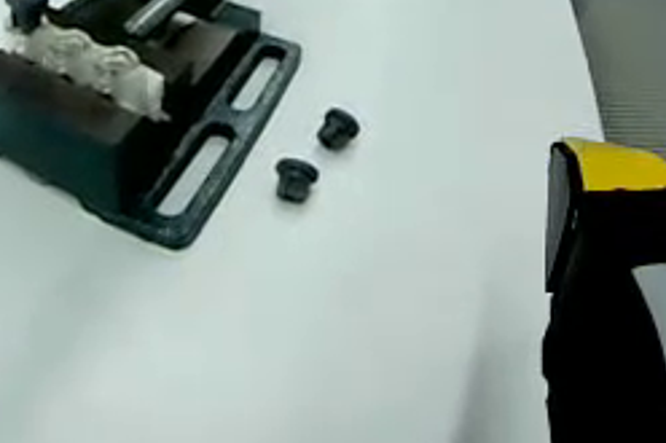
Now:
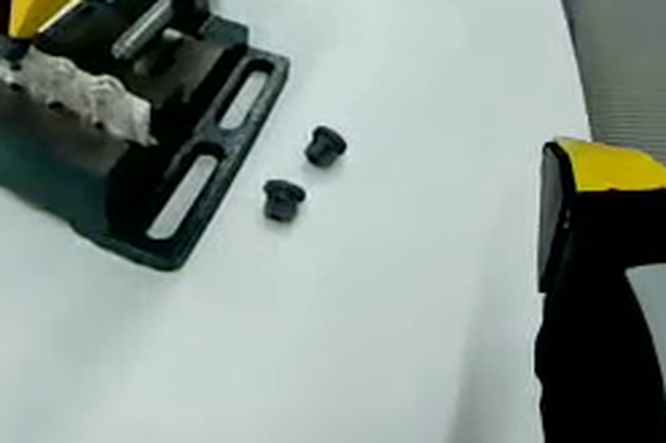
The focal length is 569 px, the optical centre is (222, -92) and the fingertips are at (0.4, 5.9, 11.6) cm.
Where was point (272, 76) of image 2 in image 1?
[284, 62]
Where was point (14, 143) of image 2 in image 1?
[23, 114]
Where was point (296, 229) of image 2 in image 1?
[308, 211]
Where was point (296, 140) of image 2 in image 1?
[308, 123]
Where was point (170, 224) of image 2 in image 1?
[180, 201]
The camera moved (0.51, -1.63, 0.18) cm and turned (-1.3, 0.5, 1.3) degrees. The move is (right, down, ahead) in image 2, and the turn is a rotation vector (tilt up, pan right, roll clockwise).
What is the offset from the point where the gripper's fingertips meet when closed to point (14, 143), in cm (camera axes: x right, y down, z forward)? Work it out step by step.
In image 1: (23, 114)
Lens distortion: too large to triangulate
Estimated depth ≈ 19.8 cm
Right of the camera ≈ -8.1 cm
Down from the camera ≈ 9.2 cm
From the fingertips = (right, down, depth) - fingertips = (-8.1, 9.2, 19.8) - (0.4, 5.9, 11.6) = (-8.5, 3.3, 8.2) cm
If I closed now, would that point be between the fingertips? no
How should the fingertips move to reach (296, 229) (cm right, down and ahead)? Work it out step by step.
In image 1: (308, 211)
Lens distortion: too large to triangulate
Estimated depth ≈ 21.6 cm
Right of the camera ≈ 3.2 cm
Down from the camera ≈ 13.9 cm
From the fingertips = (right, down, depth) - fingertips = (3.2, 13.9, 21.6) - (0.4, 5.9, 11.6) = (2.8, 8.0, 10.0) cm
If I closed now, would that point be between the fingertips? no
